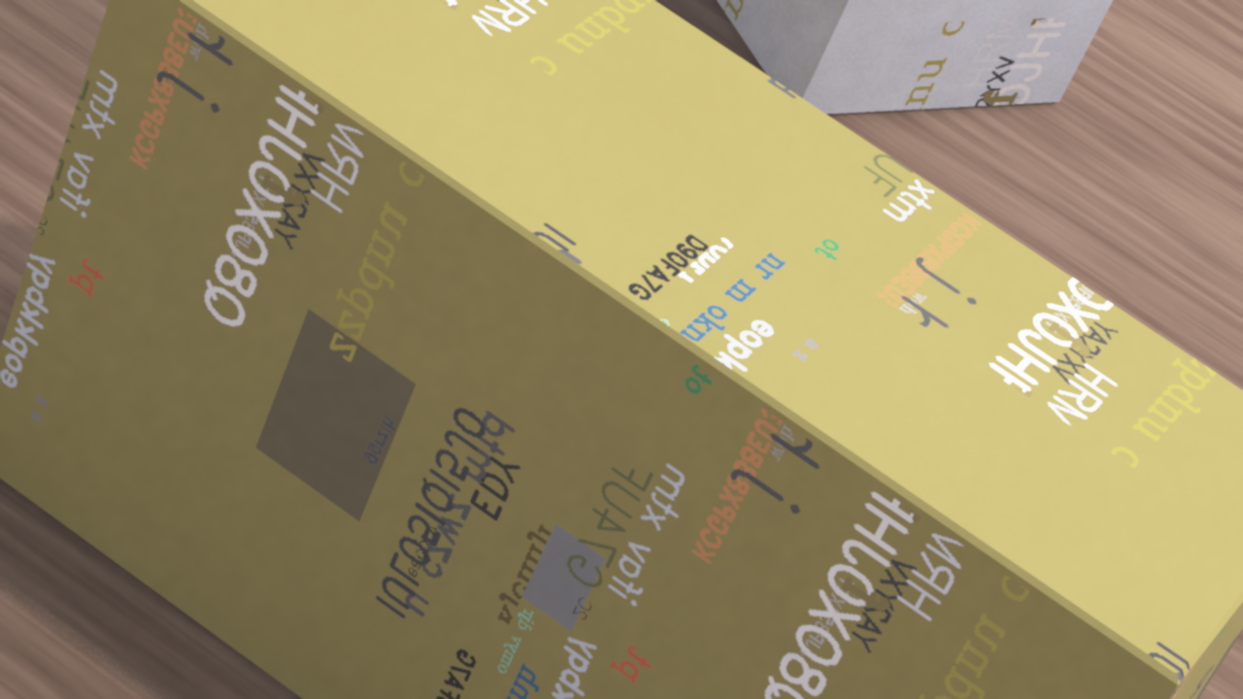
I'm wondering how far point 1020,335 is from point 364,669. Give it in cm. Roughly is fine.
12 cm
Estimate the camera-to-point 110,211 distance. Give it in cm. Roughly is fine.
57 cm
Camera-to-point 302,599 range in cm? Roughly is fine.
58 cm
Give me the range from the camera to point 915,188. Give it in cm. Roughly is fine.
57 cm
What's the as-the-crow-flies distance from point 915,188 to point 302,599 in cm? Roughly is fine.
11 cm
